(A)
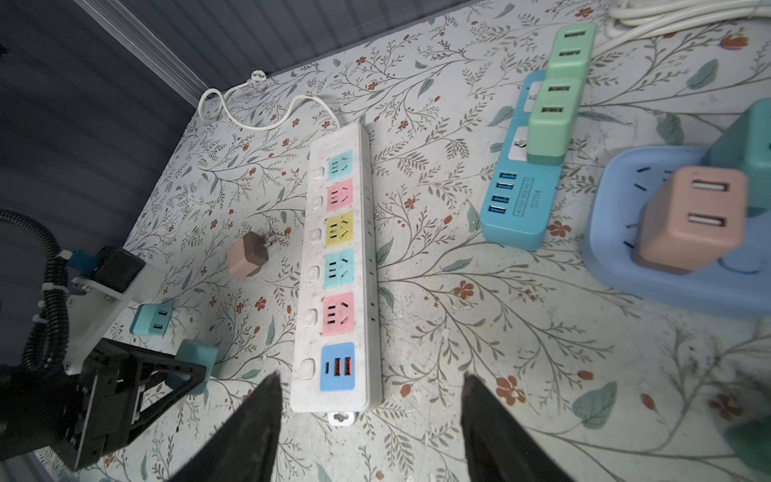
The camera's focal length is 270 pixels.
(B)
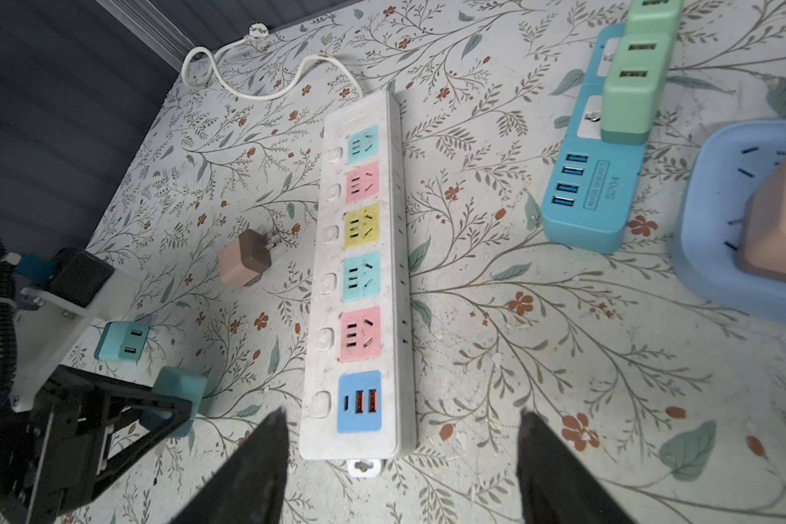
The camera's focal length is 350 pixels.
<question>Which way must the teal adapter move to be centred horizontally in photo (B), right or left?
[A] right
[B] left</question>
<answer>[A]</answer>
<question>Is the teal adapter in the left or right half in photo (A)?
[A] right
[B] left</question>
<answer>[B]</answer>
